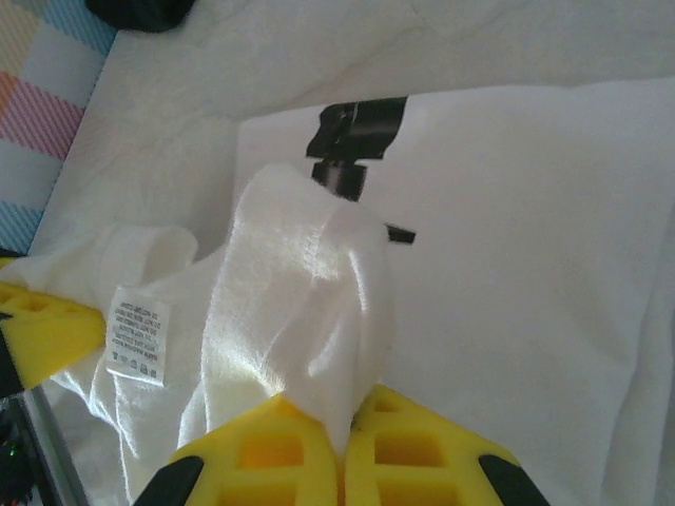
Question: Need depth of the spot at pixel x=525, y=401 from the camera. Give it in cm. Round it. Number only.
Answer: 17

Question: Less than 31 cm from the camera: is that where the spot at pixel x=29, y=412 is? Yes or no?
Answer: no

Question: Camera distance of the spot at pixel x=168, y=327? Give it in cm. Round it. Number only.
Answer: 13

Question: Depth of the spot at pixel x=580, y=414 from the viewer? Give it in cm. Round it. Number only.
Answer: 16

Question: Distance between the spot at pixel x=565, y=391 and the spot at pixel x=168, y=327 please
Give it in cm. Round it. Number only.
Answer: 15

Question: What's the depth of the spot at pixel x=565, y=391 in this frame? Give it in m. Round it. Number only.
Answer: 0.16

